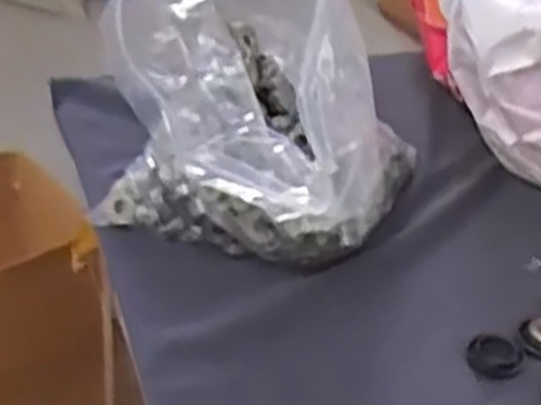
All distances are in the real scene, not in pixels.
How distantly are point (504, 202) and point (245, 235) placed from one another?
0.211m

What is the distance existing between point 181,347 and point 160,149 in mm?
148

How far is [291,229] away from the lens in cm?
60.1

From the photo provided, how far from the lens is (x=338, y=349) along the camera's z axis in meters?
0.594

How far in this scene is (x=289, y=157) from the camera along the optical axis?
651mm

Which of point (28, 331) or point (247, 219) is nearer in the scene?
point (247, 219)

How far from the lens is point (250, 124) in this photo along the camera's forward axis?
0.656 m

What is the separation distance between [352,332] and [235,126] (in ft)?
0.491

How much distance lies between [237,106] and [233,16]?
0.378 feet

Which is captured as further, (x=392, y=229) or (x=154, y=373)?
(x=392, y=229)

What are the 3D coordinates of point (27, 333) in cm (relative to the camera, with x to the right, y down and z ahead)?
(-24.5, 13.3, 104.6)

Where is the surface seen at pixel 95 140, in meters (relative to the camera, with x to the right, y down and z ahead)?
(-0.128, -0.045, 0.765)

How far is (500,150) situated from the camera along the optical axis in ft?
2.480

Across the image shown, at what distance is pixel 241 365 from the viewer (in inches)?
22.90

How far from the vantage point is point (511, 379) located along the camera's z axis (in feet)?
1.945

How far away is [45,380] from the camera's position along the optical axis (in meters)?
1.080

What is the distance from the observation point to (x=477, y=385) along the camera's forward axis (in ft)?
1.919

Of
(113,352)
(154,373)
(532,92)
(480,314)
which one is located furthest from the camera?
(113,352)

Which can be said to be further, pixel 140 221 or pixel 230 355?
pixel 140 221

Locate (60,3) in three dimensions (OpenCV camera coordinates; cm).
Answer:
(-39.9, -37.8, 200.5)

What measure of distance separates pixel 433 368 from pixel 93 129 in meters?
0.334

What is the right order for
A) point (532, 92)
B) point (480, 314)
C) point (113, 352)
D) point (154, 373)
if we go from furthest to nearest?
point (113, 352) > point (532, 92) > point (480, 314) > point (154, 373)
